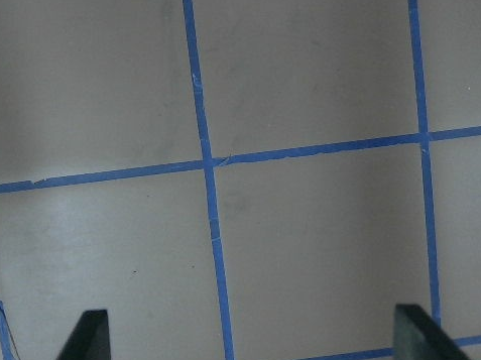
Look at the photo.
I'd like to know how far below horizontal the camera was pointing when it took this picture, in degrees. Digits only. 80
